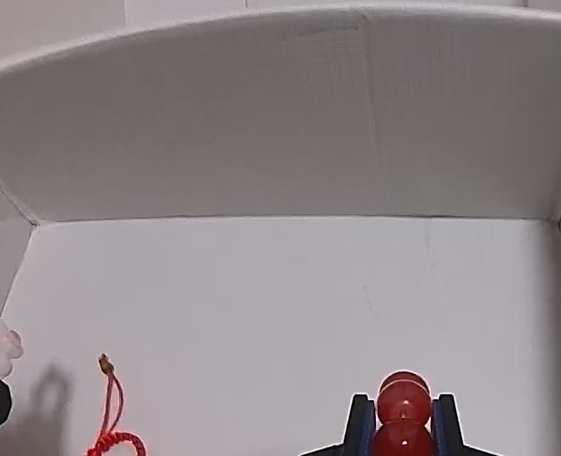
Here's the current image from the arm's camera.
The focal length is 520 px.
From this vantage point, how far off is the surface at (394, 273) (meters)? The surface at (394, 273) sits about 0.24 m away.
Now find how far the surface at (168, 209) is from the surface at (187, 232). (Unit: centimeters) Looks like 2 cm.
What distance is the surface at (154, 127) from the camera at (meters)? Estimated at 0.24 m.
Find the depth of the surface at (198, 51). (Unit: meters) Around 0.20 m.
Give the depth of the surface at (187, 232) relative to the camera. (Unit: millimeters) That's 291 mm.
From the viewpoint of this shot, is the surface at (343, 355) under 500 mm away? yep
